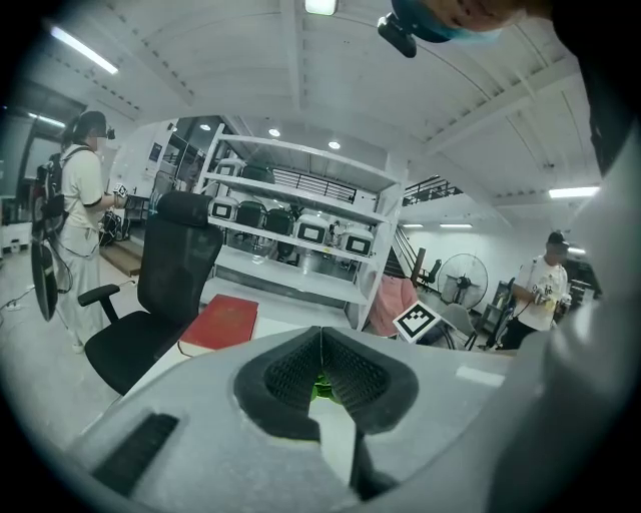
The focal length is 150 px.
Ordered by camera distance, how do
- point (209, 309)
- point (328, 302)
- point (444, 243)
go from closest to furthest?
1. point (209, 309)
2. point (328, 302)
3. point (444, 243)

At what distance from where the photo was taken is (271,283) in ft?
6.748

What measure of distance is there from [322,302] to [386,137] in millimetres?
2551

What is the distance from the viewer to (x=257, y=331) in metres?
0.462

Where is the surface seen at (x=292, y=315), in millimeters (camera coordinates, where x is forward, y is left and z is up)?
(1688, 326, -735)

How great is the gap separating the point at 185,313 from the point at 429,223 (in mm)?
6789

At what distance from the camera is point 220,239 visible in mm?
659

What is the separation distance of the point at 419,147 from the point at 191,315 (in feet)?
10.116

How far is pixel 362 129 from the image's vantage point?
5.672 ft

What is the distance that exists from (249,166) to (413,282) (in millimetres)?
4842

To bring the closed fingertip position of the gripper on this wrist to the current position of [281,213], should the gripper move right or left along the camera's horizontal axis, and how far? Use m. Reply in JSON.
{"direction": "left", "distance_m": 0.407}

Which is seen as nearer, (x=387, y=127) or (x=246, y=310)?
(x=246, y=310)

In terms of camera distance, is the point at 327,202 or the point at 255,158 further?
the point at 255,158

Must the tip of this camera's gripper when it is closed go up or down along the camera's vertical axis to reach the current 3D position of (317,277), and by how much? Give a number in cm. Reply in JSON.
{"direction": "down", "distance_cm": 24.5}

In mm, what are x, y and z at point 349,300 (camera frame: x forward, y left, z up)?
(1475, -287, -479)

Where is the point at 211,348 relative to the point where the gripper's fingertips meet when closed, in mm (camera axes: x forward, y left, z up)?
(172, 270, -177)

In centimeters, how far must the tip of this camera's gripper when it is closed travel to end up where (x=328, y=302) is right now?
211.2

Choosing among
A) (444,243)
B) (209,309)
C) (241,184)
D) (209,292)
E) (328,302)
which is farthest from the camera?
(444,243)

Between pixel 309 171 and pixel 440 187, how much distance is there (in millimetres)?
4794

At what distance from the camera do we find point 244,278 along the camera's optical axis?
202.3cm

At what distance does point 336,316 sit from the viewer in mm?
1899

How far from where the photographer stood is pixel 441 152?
5.824ft

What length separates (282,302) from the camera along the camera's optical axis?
191.5 centimetres

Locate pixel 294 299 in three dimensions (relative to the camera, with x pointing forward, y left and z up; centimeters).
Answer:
(208.2, 36.5, -66.1)

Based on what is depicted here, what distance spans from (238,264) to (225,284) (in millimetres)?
706

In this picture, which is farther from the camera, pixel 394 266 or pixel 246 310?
pixel 394 266

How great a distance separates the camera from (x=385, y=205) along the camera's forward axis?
1.710 m
